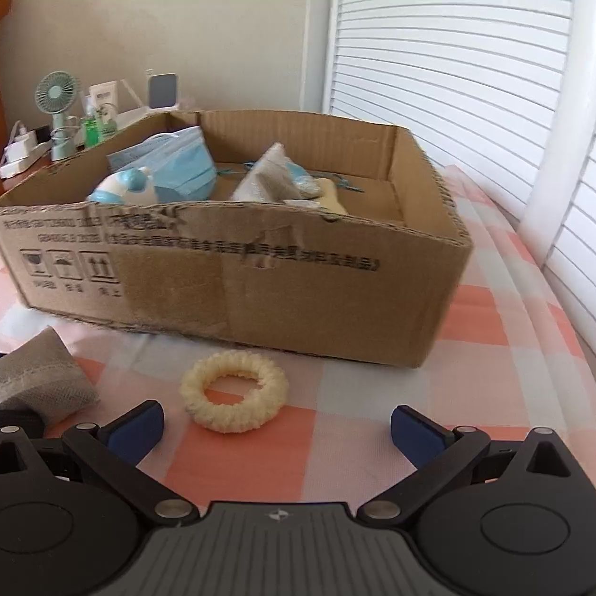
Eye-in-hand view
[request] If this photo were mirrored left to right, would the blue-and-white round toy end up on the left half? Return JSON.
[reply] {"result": "no"}
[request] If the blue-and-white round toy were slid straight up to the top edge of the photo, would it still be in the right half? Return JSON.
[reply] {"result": "no"}
